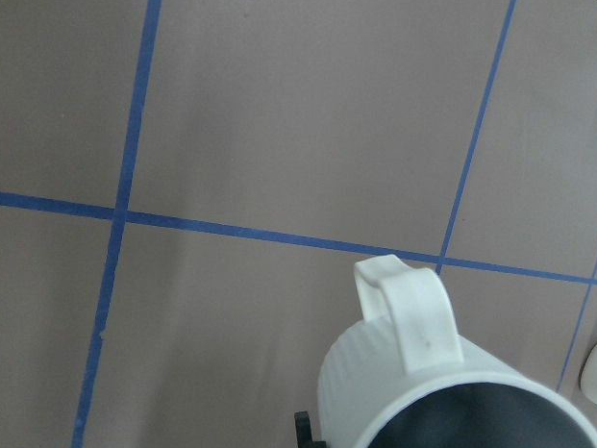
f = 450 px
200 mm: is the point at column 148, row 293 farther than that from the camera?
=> Yep.
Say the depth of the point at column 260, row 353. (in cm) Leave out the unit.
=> 46.4
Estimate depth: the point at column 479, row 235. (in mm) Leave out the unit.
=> 605
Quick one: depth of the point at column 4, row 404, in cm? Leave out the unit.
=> 35.1
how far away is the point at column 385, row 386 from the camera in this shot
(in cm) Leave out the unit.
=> 16.8
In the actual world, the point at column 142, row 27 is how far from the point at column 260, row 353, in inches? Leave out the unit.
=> 12.6
